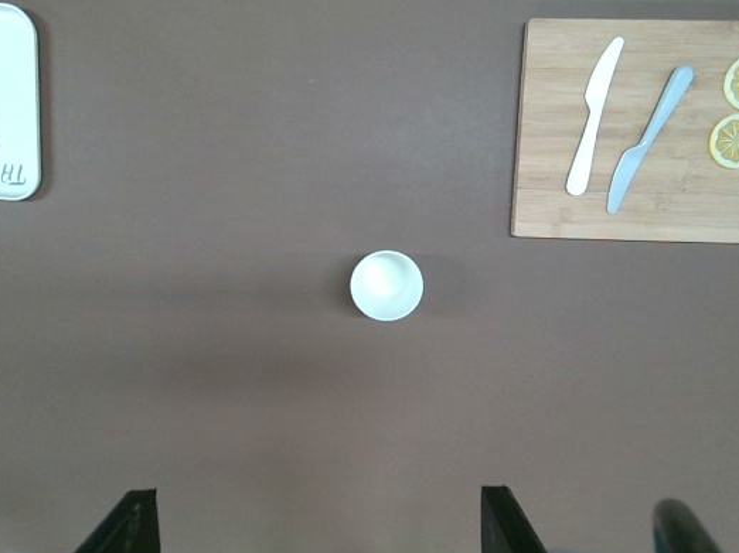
Need depth of the spot at pixel 384,2 from the camera.
[a] 37.2 centimeters
[b] 62.0 centimeters
-> [b]
The spot at pixel 329,2 — depth?
[a] 191.1 centimeters
[b] 62.1 centimeters
[c] 108.9 centimeters
-> [b]
Let me know the depth of the spot at pixel 204,328.
[a] 327.8 centimeters
[b] 114.6 centimeters
[c] 193.8 centimeters
[d] 67.8 centimeters
-> [d]
how far the spot at pixel 384,2 from the spot at pixel 85,105
[a] 36.6 centimeters
[b] 22.1 centimeters
[c] 60.6 centimeters
-> [a]
The spot at pixel 490,142 — depth?
[a] 64.1 centimeters
[b] 107.4 centimeters
-> [a]
In this picture, how far from the camera is the spot at pixel 272,381?
[a] 44.4 centimeters
[b] 106.4 centimeters
[c] 68.7 centimeters
[d] 164.9 centimeters
-> [c]
